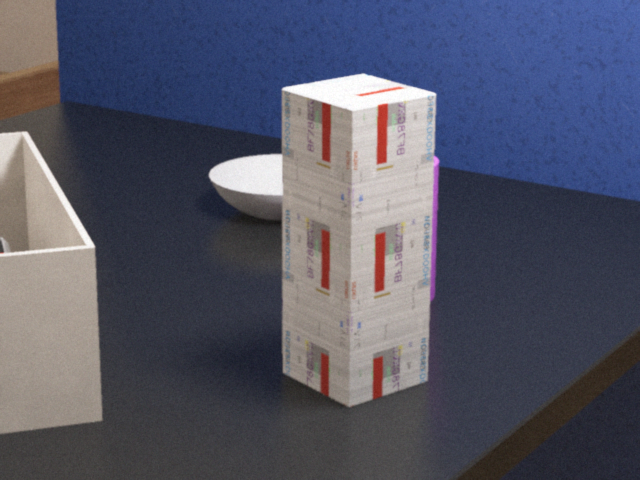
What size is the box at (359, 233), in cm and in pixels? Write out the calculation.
Actual size ≈ 22.2 cm
Edges: (359, 75), (359, 404)
Size in the image = 404 - 75 = 329 px
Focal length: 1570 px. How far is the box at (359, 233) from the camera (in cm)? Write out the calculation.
Depth = focal length × actual size / size in the image = 1570 × 22.2 / 329 = 105.9 cm
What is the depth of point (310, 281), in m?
1.05
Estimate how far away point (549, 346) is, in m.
1.15
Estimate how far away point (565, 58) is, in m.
1.50
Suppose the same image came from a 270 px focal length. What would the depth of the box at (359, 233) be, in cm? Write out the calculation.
Depth = focal length × actual size / size in the image = 270 × 22.2 / 329 = 18.2 cm
